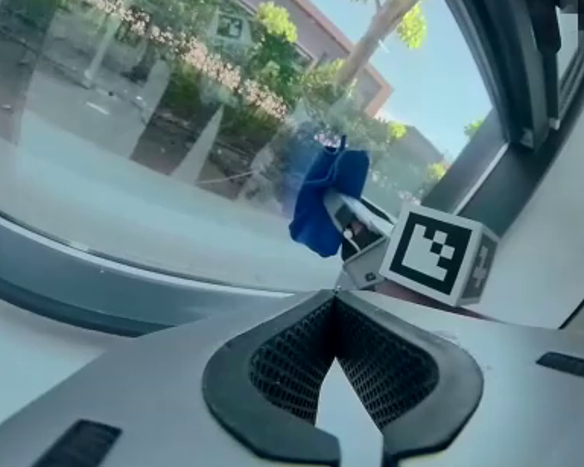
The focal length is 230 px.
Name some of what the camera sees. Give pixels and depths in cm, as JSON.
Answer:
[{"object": "cloth", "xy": [320, 195], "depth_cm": 27.7}]

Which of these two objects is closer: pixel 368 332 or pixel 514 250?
pixel 368 332

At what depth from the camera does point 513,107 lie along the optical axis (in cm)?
29.4

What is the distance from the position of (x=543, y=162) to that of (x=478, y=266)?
0.530 m

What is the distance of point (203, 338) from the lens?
0.079 m

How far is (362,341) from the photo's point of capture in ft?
0.298

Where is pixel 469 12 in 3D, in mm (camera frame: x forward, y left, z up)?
(163, -239, 294)

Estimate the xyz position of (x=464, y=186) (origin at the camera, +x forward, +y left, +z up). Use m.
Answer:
(0.480, -0.439, 0.103)

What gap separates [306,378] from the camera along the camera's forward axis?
3.75 inches

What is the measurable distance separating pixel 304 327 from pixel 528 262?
0.601 metres

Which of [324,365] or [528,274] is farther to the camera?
[528,274]

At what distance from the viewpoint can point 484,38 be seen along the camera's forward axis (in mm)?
189

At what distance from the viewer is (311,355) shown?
3.79 inches

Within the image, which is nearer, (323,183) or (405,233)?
(405,233)

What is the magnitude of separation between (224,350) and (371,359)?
0.056 m

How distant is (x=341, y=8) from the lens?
0.197 m

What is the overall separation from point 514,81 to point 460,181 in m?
0.291

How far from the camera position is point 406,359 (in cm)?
6.8
